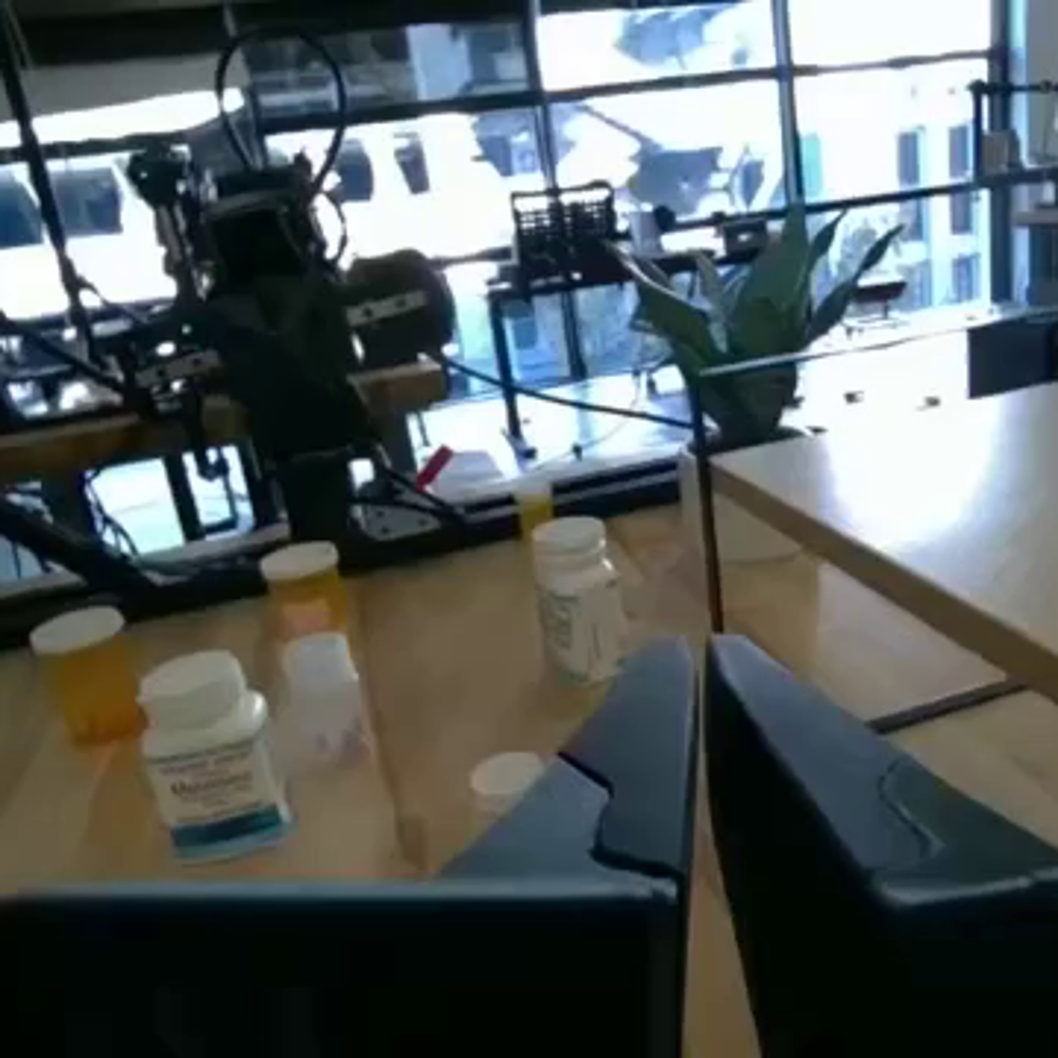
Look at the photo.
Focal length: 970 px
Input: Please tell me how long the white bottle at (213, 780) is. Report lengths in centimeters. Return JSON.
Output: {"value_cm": 8.8}
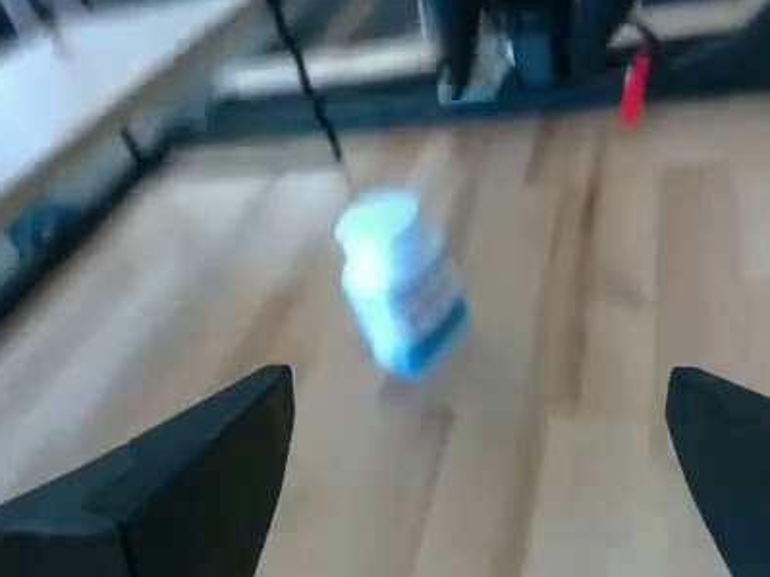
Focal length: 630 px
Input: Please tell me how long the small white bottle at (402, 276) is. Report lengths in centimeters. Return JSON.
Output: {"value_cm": 9.1}
